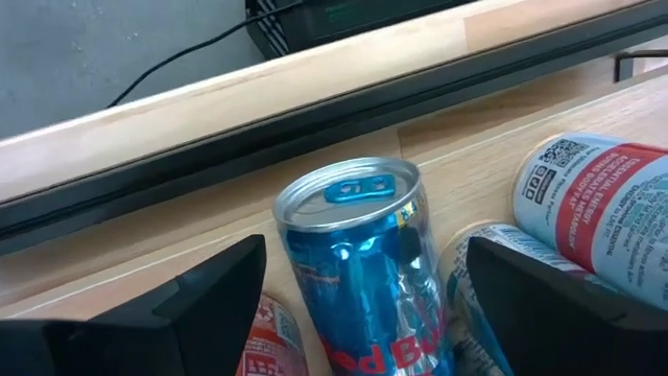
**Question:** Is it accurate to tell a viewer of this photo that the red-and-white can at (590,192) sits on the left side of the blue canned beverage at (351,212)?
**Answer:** no

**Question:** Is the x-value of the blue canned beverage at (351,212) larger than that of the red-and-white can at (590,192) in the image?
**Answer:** no

